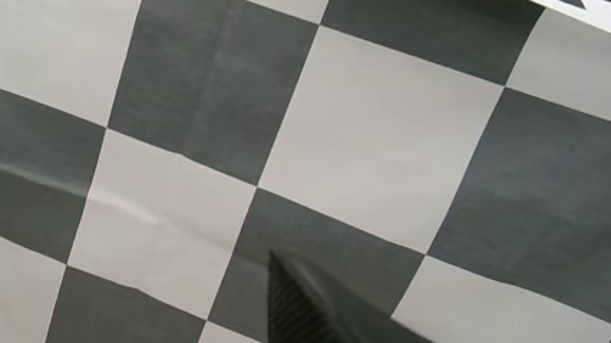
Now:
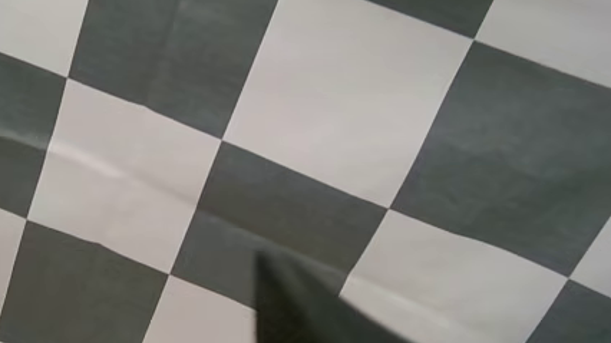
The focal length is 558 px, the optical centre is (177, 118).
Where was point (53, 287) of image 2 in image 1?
[92, 332]
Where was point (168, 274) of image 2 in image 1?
[205, 320]
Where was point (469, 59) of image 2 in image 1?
[501, 105]
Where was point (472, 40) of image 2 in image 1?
[503, 87]
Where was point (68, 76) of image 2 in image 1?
[107, 126]
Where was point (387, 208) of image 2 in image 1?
[424, 254]
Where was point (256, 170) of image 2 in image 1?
[291, 216]
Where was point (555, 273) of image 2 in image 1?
[603, 321]
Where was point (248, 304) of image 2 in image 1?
out of view
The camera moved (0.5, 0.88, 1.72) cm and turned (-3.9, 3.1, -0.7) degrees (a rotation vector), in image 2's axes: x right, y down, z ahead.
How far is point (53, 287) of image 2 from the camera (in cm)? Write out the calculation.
In image 1: (92, 332)
Lens distortion: small
With the camera's turn undone = (92, 332) rotated by (3.9, -3.1, 0.7) degrees = (61, 290)
Disparity in x = 61 - 53 = 8 px, too small to triangulate
Depth ≈ 58.7 cm
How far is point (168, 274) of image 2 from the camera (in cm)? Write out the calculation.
In image 1: (205, 320)
Lens distortion: small
With the camera's turn undone = (205, 320) rotated by (3.9, -3.1, 0.7) degrees = (172, 278)
Disparity in x = 172 - 168 = 4 px, too small to triangulate
Depth ≈ 56.0 cm
